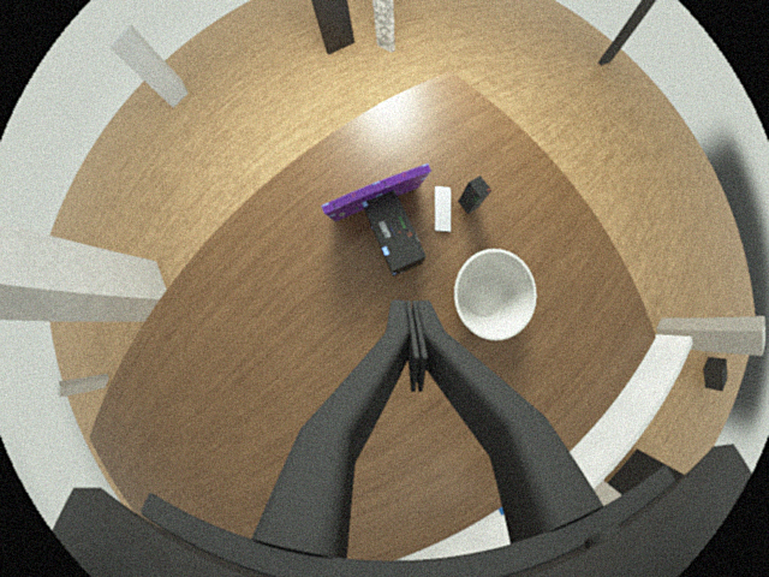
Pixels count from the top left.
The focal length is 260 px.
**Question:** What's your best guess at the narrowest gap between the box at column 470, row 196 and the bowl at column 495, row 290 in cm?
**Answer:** About 7.2 cm.

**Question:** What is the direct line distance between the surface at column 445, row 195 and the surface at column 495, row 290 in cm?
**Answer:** About 17.0 cm.

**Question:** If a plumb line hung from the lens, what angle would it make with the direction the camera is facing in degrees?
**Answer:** About 5°.

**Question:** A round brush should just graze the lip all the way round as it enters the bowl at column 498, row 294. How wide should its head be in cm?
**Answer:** About 11.5 cm.

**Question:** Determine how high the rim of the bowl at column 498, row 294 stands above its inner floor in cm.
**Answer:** About 5.6 cm.

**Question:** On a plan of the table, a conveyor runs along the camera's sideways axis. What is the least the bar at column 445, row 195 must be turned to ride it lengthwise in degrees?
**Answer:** About 87°.

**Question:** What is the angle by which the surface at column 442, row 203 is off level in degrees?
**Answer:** About 0°.

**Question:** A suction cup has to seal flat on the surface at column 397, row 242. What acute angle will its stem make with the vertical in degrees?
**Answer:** About 0°.

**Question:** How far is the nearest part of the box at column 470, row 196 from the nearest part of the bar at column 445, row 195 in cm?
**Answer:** About 1.3 cm.

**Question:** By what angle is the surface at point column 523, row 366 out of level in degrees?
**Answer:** About 0°.

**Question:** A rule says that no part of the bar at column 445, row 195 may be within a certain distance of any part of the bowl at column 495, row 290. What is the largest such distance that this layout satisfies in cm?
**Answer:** About 6.6 cm.

